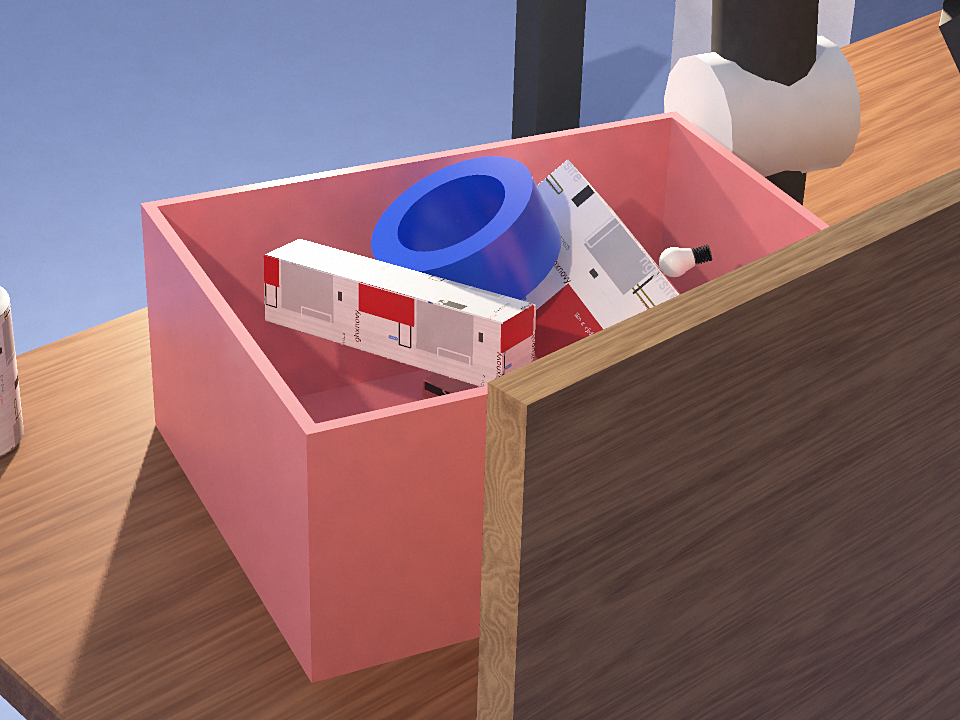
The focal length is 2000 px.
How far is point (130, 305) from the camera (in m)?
2.830
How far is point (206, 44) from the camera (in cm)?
368.0
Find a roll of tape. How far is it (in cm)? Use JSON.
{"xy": [461, 213], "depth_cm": 132.9}
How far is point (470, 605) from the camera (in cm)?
117.5
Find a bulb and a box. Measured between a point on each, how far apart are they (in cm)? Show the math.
Bulb: at (683, 259), depth ~ 132.8 cm
Box: at (398, 312), depth ~ 121.9 cm
Gap across the image ~ 18.9 cm
Depth gap = 132.8 - 121.9 = 10.9 cm
Straight-line distance = sqrt(gap across the image**2 + depth gap**2) = sqrt(18.9**2 + 10.9**2) = 21.8 cm
